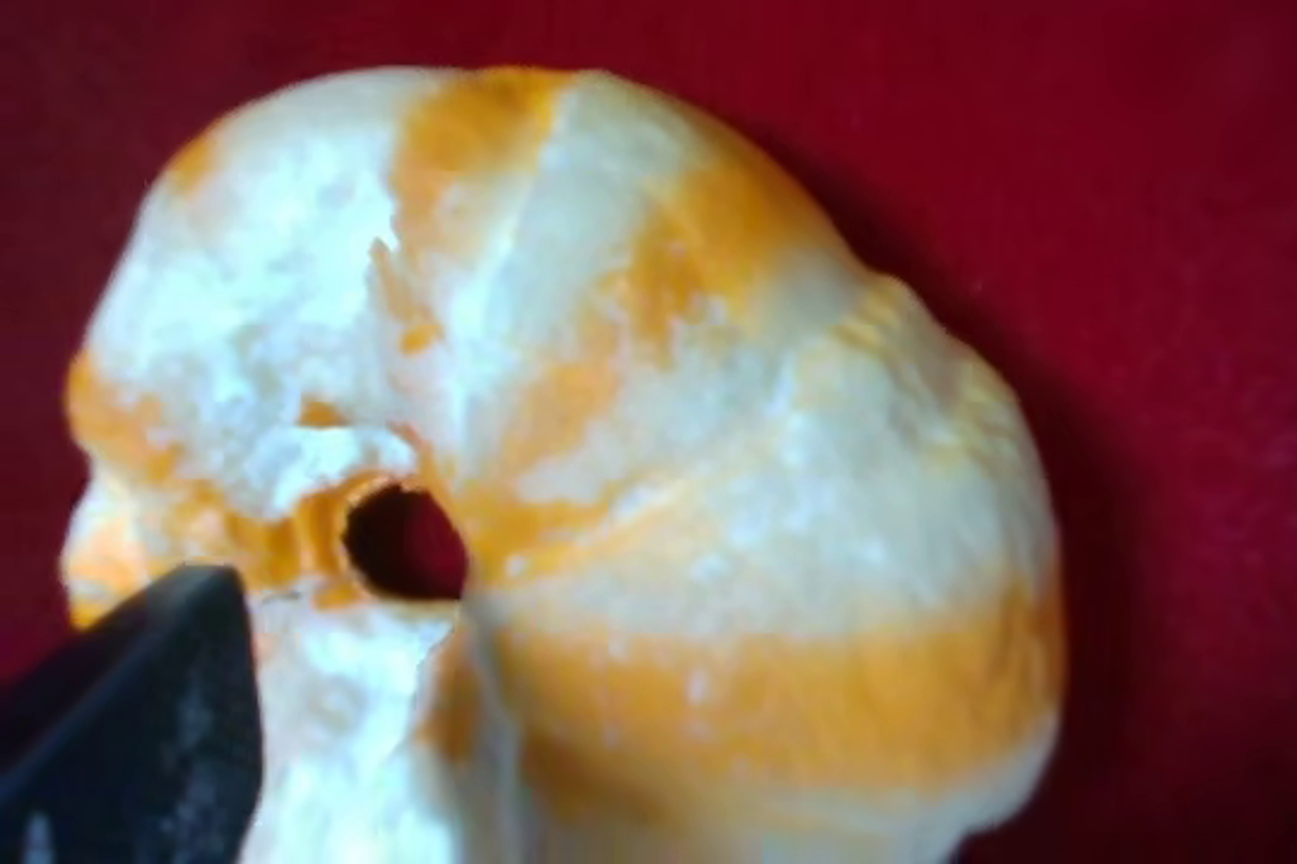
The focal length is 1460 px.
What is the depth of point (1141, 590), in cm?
17.9
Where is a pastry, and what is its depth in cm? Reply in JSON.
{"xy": [646, 480], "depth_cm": 12.8}
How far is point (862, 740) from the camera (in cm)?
12.8
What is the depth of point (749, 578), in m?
0.13
